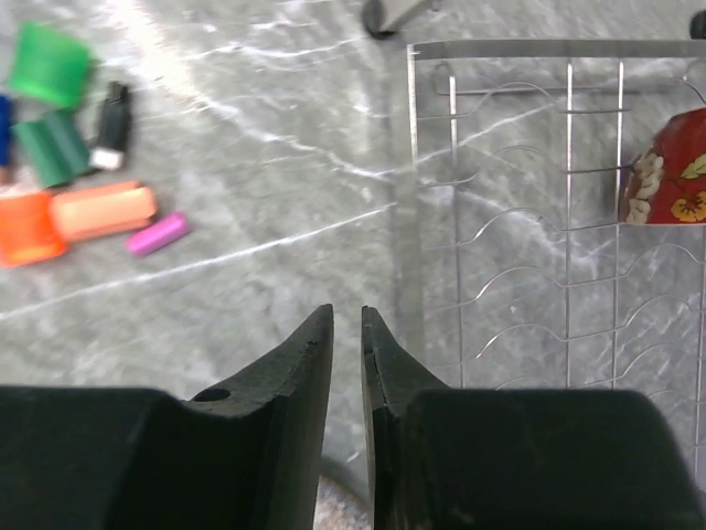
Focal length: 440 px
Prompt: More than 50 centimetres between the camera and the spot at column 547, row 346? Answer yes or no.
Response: No

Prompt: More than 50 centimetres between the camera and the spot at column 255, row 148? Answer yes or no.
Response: No

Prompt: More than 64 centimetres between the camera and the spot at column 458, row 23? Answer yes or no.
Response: No

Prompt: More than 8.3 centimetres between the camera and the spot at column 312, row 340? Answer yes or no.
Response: Yes

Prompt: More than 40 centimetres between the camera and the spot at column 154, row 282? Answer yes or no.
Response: No

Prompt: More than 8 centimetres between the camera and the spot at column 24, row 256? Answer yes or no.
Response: Yes

